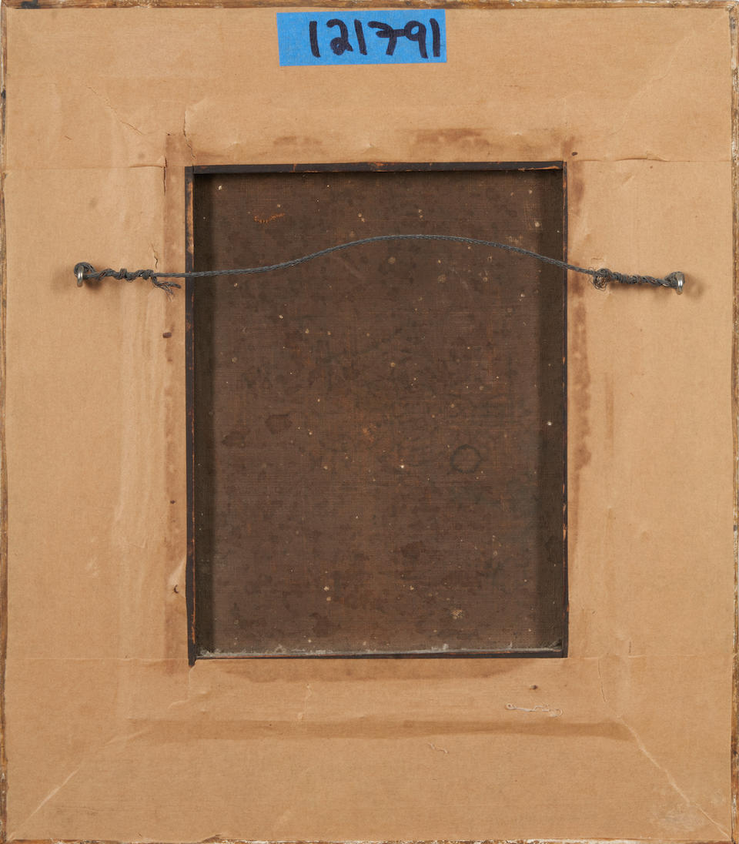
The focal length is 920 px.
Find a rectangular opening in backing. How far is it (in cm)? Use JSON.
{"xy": [377, 413], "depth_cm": 44.2}
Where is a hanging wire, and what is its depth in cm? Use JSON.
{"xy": [167, 285], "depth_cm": 43.4}
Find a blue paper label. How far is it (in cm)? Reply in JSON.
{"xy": [361, 37], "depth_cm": 43.4}
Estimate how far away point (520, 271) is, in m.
0.441
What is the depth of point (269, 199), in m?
0.439
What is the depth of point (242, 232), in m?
0.440
